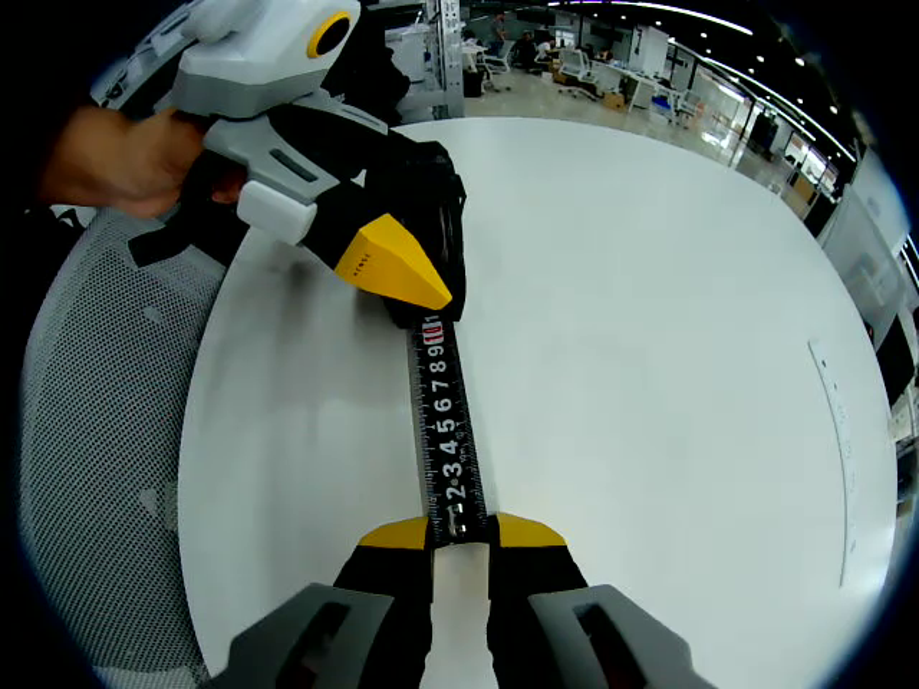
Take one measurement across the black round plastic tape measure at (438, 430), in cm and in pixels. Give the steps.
Actual size ≈ 2.1 cm
Endpoints: (418, 433), (469, 426)
Size in pixels = √((469 − 418)² + (433 − 426)²) = 51 px
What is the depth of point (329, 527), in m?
0.12
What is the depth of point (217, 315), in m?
0.18
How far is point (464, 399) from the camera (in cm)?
12.6
